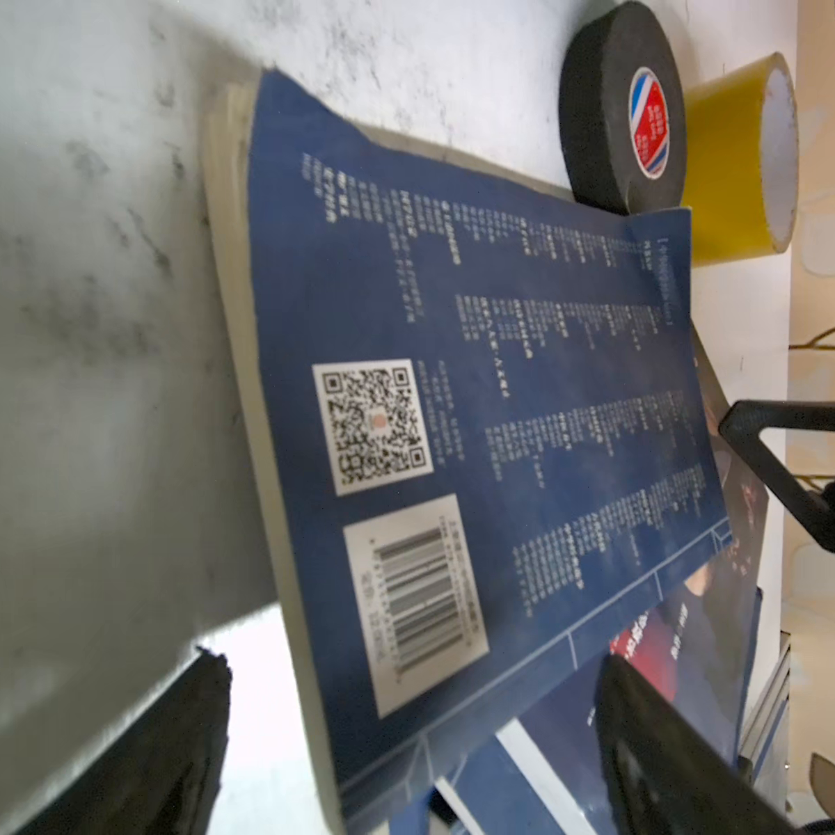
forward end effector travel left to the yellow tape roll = 18.4 cm
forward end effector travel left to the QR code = 2.5 cm
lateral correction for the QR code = 0.8 cm to the left
